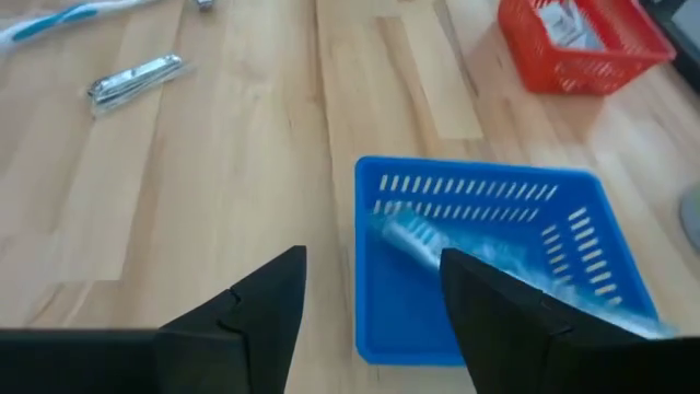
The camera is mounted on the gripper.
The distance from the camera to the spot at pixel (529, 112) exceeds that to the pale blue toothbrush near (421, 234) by 11.6 centimetres.
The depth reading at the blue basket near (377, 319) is 21.7 centimetres.
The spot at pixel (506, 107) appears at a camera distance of 33.1 centimetres.
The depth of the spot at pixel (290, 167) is 27.2 centimetres.
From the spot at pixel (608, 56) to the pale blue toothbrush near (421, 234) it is 24.5 centimetres.
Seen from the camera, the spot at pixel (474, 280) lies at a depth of 8.3 centimetres.
